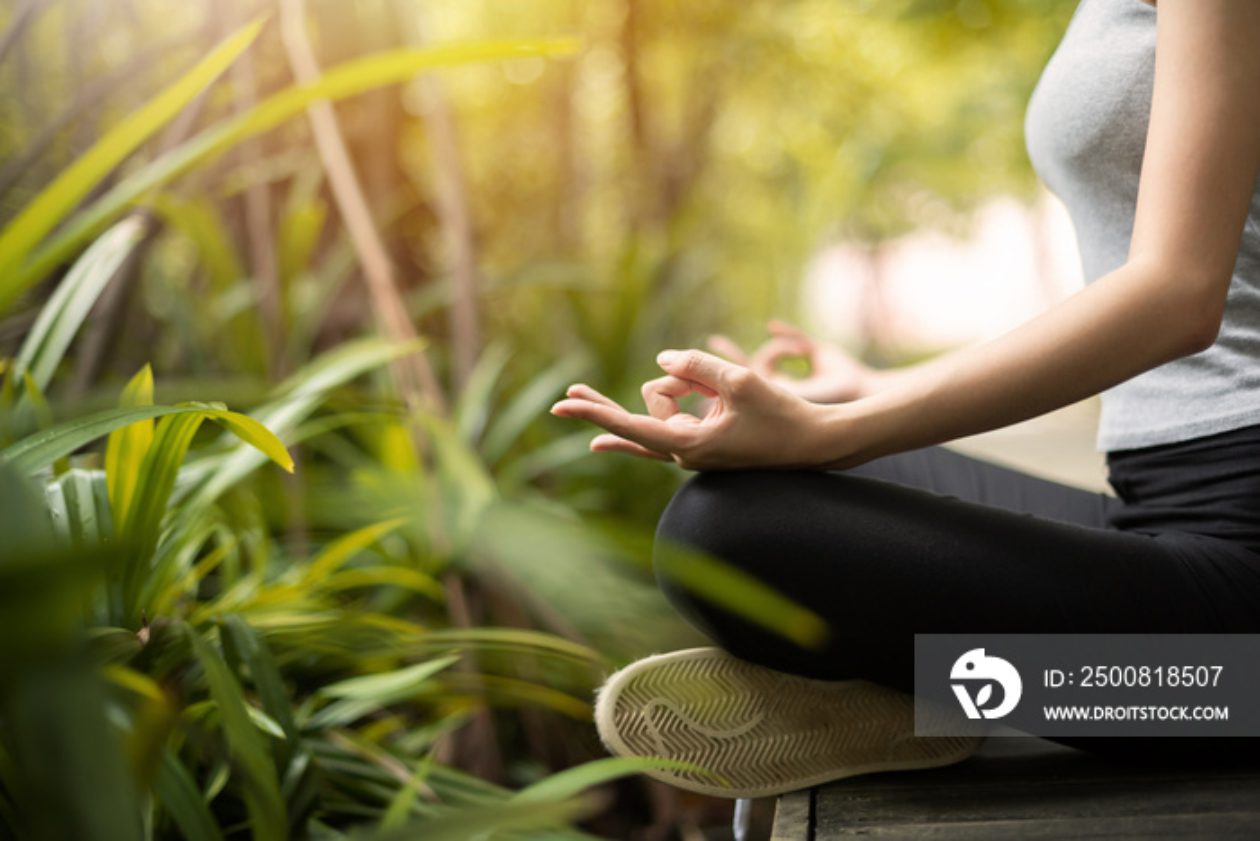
The range from the camera to the white sneaker is 0.887 meters.
The spot at pixel (737, 476) appears at a camera distance of 0.851 meters.
The actual distance between the white sneaker near (762, 724) and the spot at pixel (8, 515) is close to 0.511 meters.
Relative to the camera, the spot at pixel (938, 625) sits at a depth of 0.846 meters.
